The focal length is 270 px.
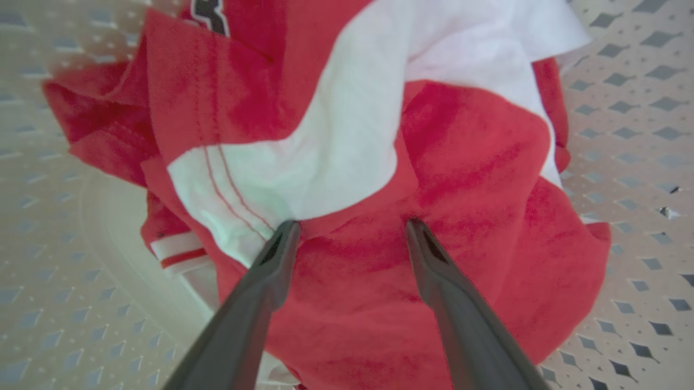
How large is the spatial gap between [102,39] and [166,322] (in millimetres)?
163

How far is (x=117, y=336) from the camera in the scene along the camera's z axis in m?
0.14

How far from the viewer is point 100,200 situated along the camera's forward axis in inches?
5.53

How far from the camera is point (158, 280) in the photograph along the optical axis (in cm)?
17.1

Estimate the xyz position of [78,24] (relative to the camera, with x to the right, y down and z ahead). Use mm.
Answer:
(-82, -56, 75)

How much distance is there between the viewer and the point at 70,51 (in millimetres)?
82

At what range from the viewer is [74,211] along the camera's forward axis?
0.13 meters

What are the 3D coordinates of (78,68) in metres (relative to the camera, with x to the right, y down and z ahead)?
(-0.097, -0.050, 0.091)

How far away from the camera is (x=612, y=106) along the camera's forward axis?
4.28 inches

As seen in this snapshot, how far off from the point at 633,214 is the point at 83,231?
0.28 meters

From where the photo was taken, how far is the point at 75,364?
11.7 cm

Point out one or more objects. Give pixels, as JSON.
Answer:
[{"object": "clothing", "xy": [461, 162]}]

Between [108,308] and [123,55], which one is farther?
[108,308]

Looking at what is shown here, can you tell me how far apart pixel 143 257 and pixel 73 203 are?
48 mm

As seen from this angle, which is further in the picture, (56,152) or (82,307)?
(82,307)

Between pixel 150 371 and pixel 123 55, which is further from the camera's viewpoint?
pixel 150 371

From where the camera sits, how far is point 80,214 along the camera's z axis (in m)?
0.14
